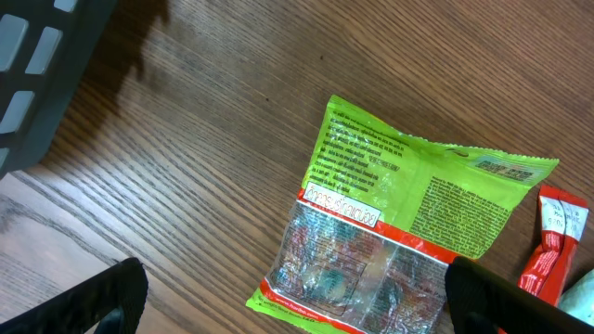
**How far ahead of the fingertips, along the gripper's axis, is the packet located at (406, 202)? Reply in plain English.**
About 8.8 centimetres along the axis.

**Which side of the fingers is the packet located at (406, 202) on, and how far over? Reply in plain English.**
Looks like 6.8 centimetres right.

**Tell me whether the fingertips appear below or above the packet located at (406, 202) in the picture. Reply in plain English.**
The fingertips appear below the packet located at (406, 202) in the picture.

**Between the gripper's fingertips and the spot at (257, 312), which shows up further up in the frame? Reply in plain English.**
In the frame, the gripper's fingertips appear further up.

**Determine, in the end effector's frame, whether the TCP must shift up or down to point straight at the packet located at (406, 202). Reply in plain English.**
Go down.

